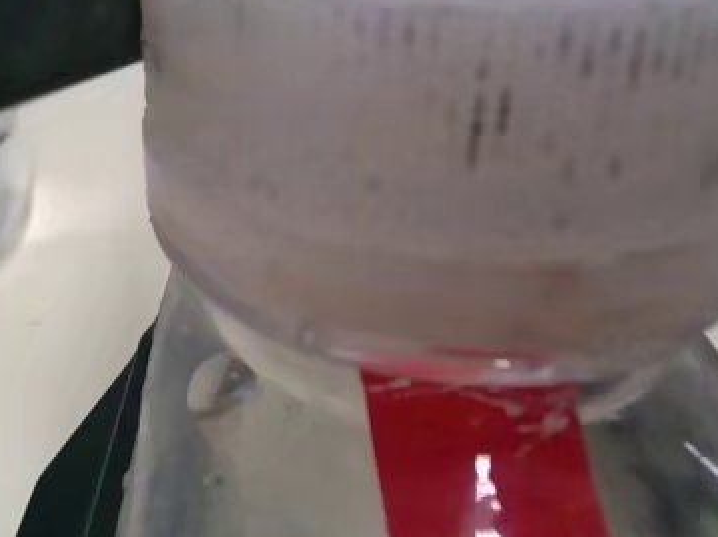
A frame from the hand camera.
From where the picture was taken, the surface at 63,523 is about 6.2 centimeters away.
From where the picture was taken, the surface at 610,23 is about 5.9 centimeters away.
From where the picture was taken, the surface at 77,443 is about 6.9 centimeters away.
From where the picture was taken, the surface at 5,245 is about 31.2 centimeters away.
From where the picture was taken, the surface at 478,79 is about 6.0 centimeters away.
